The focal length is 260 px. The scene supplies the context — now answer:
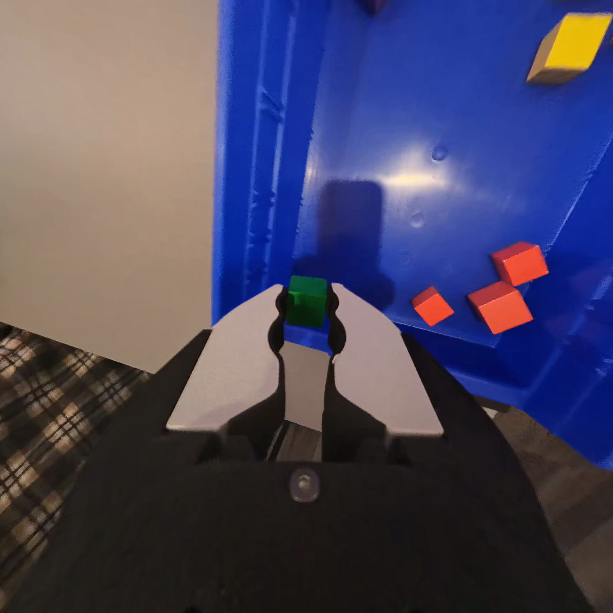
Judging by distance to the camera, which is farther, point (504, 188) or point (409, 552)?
point (504, 188)

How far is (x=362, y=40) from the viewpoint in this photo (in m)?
0.165

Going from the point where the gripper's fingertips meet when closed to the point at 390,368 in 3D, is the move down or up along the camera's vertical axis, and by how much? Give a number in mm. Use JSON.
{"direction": "down", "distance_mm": 29}

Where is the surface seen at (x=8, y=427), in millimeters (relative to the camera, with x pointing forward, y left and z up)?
(334, 388, -158)

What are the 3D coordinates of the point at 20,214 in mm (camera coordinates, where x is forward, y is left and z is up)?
(289, 321, 103)

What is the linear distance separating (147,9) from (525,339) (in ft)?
1.202

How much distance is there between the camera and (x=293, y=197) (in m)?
0.192

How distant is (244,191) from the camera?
0.137m

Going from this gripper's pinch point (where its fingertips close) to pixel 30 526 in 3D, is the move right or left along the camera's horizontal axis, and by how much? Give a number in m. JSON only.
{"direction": "left", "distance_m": 0.329}

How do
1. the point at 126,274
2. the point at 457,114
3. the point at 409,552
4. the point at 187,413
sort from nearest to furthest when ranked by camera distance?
the point at 409,552, the point at 187,413, the point at 457,114, the point at 126,274

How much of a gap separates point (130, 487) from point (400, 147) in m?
0.221

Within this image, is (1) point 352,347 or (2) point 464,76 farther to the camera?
(2) point 464,76

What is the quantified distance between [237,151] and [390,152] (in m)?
0.117

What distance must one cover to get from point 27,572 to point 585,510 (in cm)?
180.6

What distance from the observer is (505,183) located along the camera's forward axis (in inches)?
6.82

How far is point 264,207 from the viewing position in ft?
0.523

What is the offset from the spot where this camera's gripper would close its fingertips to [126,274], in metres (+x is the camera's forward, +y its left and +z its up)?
(0.141, 0.199, 0.026)

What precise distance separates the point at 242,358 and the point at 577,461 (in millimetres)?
1572

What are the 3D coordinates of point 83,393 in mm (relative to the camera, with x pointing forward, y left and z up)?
(391, 339, -132)

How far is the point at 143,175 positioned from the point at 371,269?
22.5 cm

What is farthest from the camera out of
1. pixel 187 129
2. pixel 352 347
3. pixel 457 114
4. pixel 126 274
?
pixel 126 274

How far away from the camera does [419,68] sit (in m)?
0.163

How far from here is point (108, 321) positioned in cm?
31.8

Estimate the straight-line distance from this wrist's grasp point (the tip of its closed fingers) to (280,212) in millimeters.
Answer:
70

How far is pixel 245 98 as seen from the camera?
0.118 metres

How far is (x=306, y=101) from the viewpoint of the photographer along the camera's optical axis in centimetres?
17.0

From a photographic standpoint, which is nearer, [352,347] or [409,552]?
[409,552]
